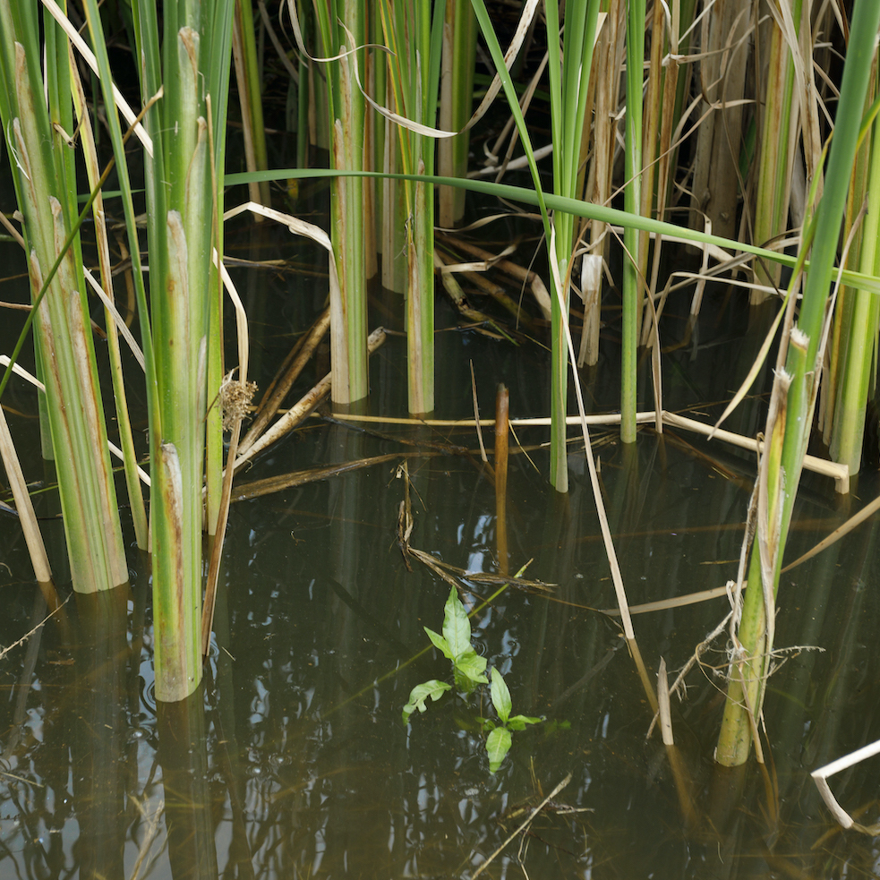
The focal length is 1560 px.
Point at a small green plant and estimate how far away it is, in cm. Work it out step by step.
Position in the image: (468, 682)
Endpoints: (447, 598), (507, 756)
Size in the image = √((507 − 447)² + (756 − 598)²) = 169 px
Actual size ≈ 12.4 cm
Distance from the camera = focal length × actual size / size in the image = 1560 × 12.4 / 169 = 114.5 cm
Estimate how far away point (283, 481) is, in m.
1.412
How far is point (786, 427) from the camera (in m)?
0.955
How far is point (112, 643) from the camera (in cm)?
119.9
